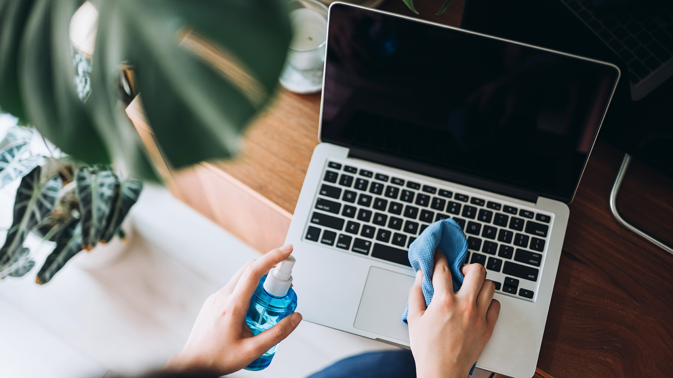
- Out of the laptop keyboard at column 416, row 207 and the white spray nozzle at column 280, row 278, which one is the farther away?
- the laptop keyboard
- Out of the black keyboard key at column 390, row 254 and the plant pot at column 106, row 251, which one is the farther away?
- the plant pot
